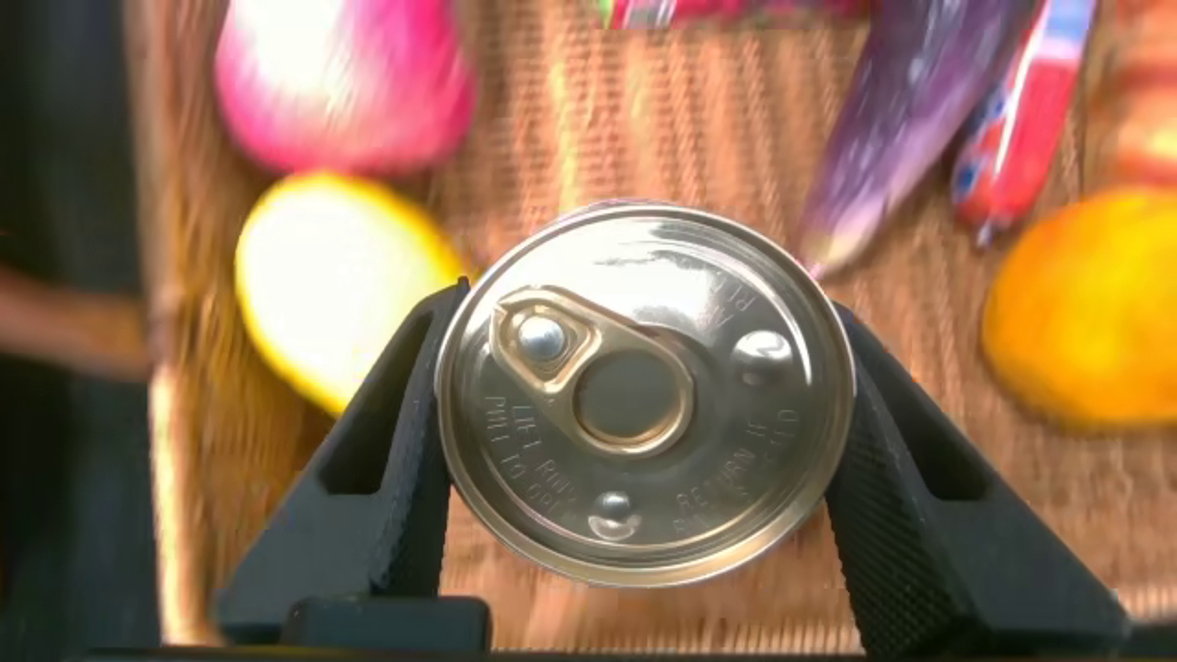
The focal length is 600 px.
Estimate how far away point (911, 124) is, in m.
0.180
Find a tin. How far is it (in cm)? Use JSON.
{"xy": [644, 385], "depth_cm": 9.6}
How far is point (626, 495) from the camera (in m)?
0.099
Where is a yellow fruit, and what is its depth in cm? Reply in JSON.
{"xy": [344, 254], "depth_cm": 15.8}
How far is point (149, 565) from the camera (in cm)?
21.4
